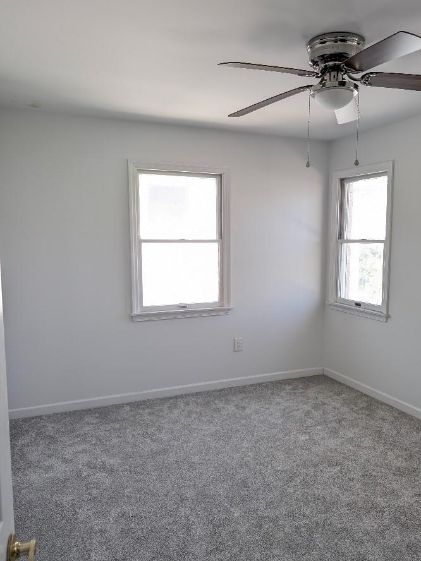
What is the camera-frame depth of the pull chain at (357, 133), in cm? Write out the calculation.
Edge pixels: (358, 90), (357, 166)
Physical size across the line of sight ≈ 38.9 cm
Size in pixels = √((358 − 357)² + (166 − 90)²) = 76 px
Focal length ≈ 450 px
Depth = focal length × physical size ÷ size in pixels = 450 × 38.9 ÷ 76 = 230.3 cm
